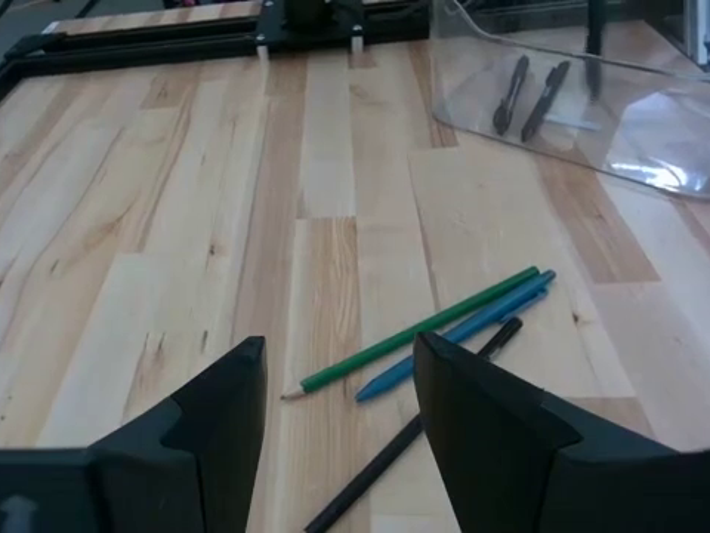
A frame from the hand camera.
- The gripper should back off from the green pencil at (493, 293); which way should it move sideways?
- Left
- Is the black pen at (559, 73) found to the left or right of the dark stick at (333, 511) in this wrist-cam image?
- Right
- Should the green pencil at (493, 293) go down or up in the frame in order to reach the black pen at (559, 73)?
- Up
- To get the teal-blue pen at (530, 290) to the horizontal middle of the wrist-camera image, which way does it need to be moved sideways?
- Left
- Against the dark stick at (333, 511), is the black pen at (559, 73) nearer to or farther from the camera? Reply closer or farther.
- Farther
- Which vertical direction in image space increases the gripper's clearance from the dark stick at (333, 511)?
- Up
